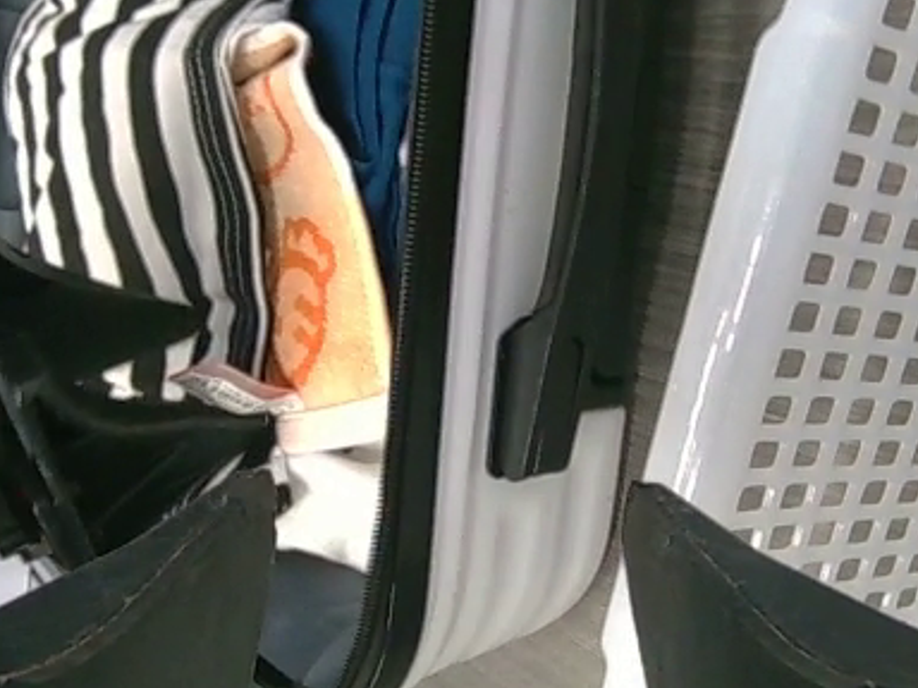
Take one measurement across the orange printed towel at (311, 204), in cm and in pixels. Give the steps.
True size ≈ 14.3 cm
Edges: (290, 23), (339, 447)
Apparent size = √((339 − 290)² + (447 − 23)²) = 427 px
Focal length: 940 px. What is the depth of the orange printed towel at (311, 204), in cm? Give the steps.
Depth = focal length × true size ÷ apparent size = 940 × 14.3 ÷ 427 = 31.5 cm
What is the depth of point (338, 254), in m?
0.315
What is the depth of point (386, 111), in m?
0.295
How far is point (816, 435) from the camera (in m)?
0.213
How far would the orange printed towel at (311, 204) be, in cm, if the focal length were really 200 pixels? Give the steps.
Depth = focal length × true size ÷ apparent size = 200 × 14.3 ÷ 427 = 6.7 cm
